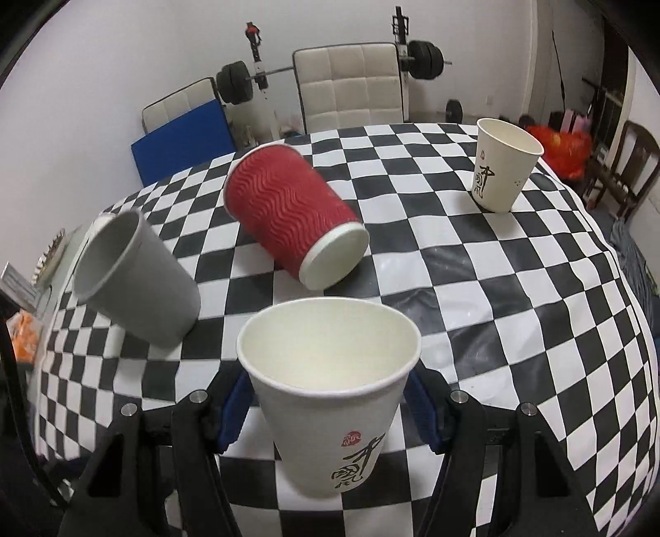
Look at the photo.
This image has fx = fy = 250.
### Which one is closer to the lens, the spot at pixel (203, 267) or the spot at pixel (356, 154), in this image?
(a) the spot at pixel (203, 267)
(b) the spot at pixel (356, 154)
(a)

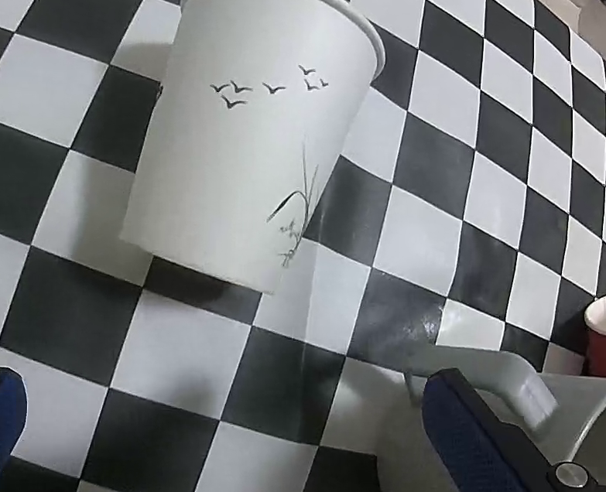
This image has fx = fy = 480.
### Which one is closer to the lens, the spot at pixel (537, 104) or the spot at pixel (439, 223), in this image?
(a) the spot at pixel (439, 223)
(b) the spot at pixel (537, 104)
(a)

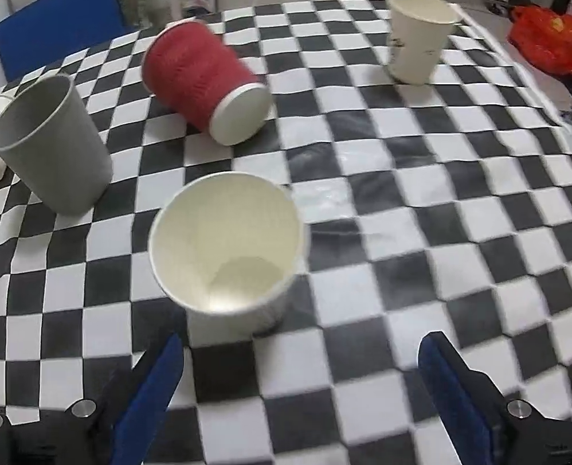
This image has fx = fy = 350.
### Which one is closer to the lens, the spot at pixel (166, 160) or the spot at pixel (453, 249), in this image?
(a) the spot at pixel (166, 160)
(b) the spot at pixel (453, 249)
(b)

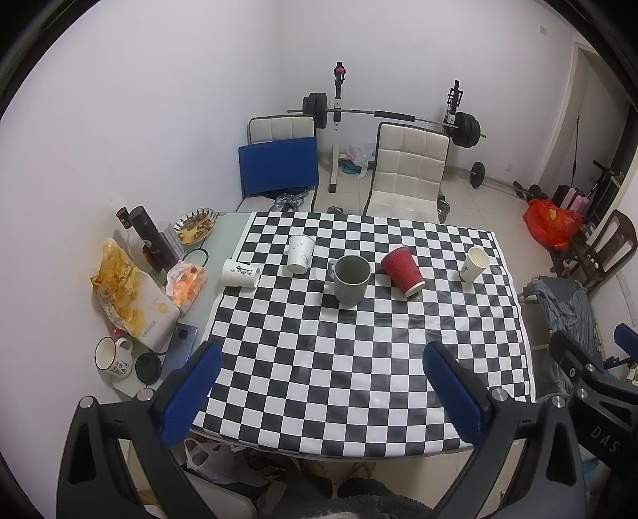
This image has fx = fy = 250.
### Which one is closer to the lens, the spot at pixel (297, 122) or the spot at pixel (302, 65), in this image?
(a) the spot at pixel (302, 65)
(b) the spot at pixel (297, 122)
(b)

